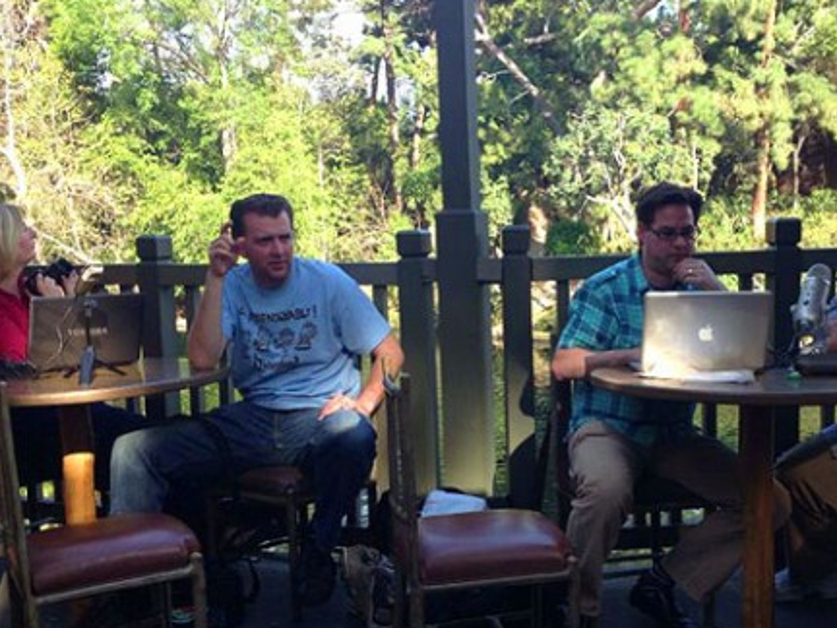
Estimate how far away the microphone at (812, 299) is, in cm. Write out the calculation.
Opposite edges: (821, 263), (803, 336)
Physical size parallel to the image plane ≈ 20.6 cm
Size in pixels = √((821 - 803)² + (336 - 263)²) = 75 px
Focal length ≈ 1150 px
Depth = focal length · physical size / size in pixels = 1150 · 20.6 / 75 = 315.9 cm
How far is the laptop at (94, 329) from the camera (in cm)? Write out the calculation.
Opposite edges: (29, 336), (141, 328)
Physical size parallel to the image plane ≈ 33.7 cm
Size in pixels = √((141 - 29)² + (336 - 328)²) = 112 px
Depth = focal length · physical size / size in pixels = 1150 · 33.7 / 112 = 346.0 cm
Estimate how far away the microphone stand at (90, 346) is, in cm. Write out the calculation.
Opposite edges: (91, 297), (86, 386)
Physical size parallel to the image plane ≈ 26.6 cm
Size in pixels = √((91 - 86)² + (386 - 297)²) = 89 px
Depth = focal length · physical size / size in pixels = 1150 · 26.6 / 89 = 343.7 cm
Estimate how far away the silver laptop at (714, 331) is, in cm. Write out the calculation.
Opposite edges: (642, 336), (771, 336)
Physical size parallel to the image plane ≈ 33.3 cm
Size in pixels = 771 - 642 = 129 px
Depth = focal length · physical size / size in pixels = 1150 · 33.3 / 129 = 296.9 cm
